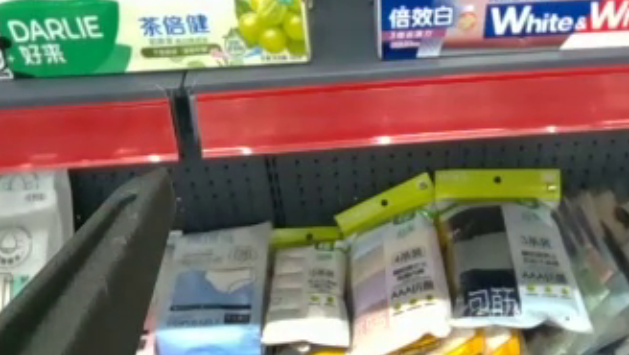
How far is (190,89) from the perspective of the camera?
0.40m

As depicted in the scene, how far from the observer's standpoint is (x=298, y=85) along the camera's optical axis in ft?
1.29

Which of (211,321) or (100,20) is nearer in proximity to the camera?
(100,20)

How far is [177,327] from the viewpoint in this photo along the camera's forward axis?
28.00 inches

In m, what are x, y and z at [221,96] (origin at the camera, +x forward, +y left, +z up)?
(0.394, 0.056, 0.049)

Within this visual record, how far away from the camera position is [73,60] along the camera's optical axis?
414 mm

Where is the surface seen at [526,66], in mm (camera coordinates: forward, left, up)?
(385, -132, 69)

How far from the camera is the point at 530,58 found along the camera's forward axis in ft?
1.28

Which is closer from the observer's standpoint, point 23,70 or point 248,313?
point 23,70

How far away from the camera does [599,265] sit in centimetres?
71.2

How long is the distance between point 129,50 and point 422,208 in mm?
445

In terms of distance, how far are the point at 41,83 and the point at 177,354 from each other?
0.39m

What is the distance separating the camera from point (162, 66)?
0.41 metres

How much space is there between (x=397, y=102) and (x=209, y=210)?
500mm

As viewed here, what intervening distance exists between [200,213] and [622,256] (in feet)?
1.76

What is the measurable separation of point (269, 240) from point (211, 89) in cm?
42.5

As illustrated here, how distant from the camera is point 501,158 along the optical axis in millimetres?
801

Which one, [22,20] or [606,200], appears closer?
[22,20]

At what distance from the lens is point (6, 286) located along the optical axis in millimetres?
725

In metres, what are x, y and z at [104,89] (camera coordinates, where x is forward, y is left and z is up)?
(0.408, 0.130, 0.054)

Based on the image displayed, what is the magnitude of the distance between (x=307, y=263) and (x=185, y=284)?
5.80 inches
